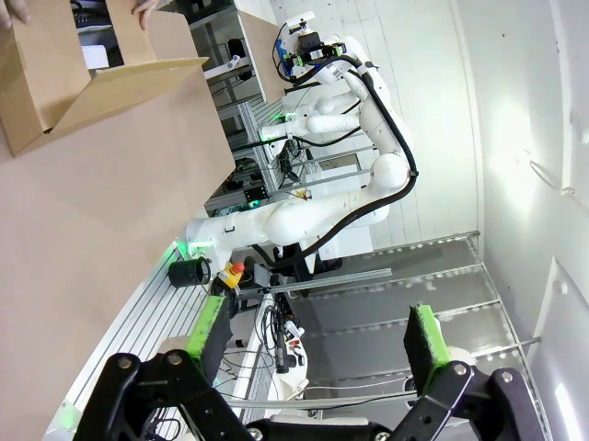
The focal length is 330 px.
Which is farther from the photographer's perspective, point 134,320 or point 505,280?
point 505,280

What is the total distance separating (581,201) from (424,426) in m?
2.219

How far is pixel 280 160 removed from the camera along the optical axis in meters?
2.175

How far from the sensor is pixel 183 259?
3.342 ft

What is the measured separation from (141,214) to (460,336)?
2.986 meters

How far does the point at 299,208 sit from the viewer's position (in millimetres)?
915

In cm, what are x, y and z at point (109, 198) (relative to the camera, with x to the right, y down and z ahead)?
(-36.0, -5.2, 57.7)

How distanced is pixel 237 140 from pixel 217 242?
1.563 meters

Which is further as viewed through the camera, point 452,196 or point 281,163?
point 452,196

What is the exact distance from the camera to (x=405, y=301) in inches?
127.24

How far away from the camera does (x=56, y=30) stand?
0.340m

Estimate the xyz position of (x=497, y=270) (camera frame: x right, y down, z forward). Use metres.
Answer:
(2.250, 0.501, 3.221)

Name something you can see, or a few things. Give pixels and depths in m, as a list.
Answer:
- box (55, 87): 0.357 m

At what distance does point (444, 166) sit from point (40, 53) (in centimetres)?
367.1

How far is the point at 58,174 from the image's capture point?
46.1 cm

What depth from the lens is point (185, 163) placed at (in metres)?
0.869

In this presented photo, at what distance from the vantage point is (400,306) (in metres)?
3.196

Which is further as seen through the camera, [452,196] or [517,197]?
[452,196]
